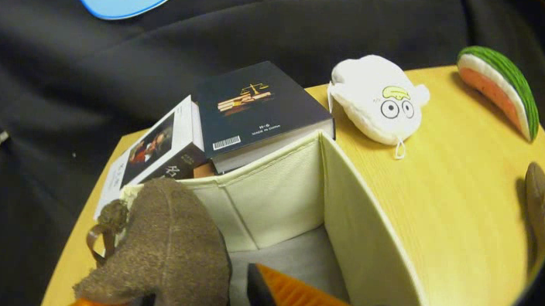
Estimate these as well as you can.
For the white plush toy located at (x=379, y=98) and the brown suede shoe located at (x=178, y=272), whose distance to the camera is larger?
white plush toy
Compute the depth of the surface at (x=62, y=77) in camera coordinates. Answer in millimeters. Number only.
486
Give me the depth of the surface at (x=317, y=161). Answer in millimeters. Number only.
232
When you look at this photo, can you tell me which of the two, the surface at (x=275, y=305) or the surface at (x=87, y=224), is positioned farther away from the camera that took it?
surface at (x=87, y=224)
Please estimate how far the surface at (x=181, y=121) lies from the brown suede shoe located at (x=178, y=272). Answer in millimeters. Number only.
317
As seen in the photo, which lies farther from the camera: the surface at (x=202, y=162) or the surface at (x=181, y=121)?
surface at (x=181, y=121)
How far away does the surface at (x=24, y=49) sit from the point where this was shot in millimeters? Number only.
385
